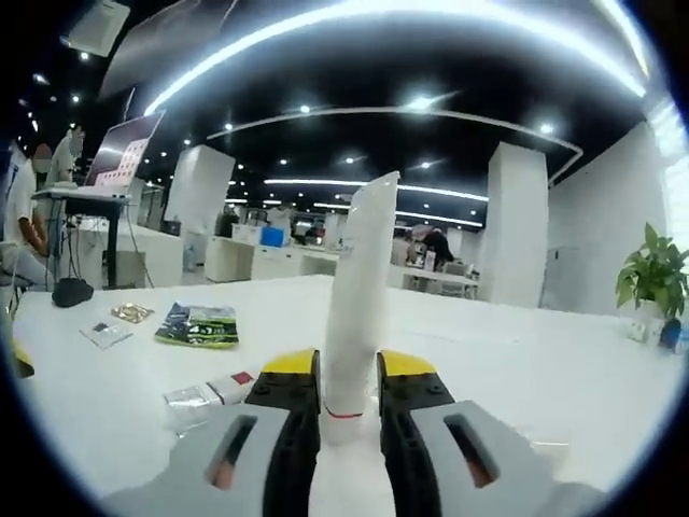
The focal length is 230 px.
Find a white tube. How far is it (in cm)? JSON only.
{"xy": [355, 334], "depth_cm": 11.5}
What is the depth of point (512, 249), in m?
2.057
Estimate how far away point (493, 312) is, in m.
0.647
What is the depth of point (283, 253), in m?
2.712
